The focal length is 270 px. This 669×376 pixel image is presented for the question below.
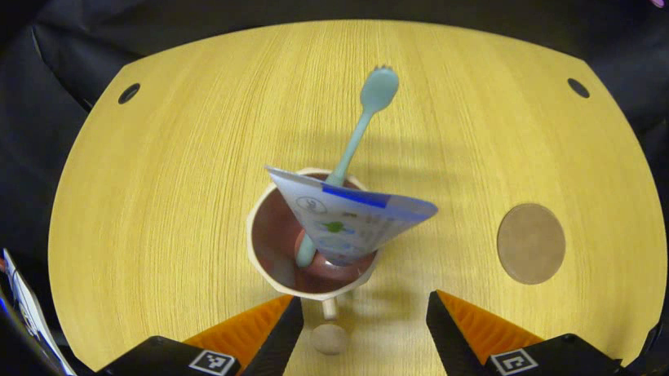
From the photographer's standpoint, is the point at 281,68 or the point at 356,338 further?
the point at 281,68

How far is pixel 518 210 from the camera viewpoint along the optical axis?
0.195 m

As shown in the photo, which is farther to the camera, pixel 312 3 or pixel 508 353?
pixel 312 3

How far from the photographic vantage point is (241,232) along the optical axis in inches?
8.26

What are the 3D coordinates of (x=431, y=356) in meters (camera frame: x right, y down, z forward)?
(0.072, 0.153, 0.156)

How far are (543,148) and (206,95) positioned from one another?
40.4cm

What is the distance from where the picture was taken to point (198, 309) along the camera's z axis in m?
0.183

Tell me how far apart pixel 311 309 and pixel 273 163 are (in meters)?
0.146

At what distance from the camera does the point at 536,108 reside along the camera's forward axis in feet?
0.772

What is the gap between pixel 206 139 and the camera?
0.828ft

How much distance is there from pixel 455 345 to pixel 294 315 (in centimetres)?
8.7

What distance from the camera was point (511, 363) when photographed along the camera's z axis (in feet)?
0.172

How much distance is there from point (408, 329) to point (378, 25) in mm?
436

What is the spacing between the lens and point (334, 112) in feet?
0.833

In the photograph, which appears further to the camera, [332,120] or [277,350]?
[332,120]

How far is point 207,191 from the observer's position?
0.227 m

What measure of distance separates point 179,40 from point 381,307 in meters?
0.565

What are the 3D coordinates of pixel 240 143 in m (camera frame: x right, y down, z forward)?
(-0.095, -0.051, 0.246)

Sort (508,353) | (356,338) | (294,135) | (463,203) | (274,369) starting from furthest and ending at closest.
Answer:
1. (294,135)
2. (463,203)
3. (356,338)
4. (274,369)
5. (508,353)

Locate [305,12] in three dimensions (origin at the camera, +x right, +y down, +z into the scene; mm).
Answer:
(-59, -319, 329)

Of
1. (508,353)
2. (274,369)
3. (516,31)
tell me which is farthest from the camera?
(516,31)

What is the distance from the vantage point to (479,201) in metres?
0.201

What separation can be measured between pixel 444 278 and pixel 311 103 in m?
0.228
